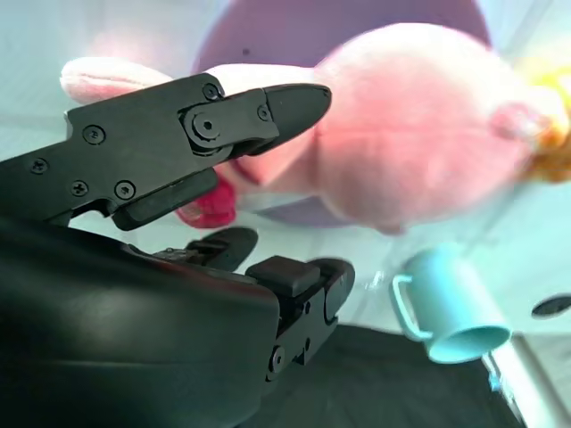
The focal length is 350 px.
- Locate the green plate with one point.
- This photo doesn't show any green plate.
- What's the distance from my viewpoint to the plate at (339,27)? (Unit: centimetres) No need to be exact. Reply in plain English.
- Estimated at 21 cm.
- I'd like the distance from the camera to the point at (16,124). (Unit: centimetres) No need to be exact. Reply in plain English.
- 24 cm from the camera.
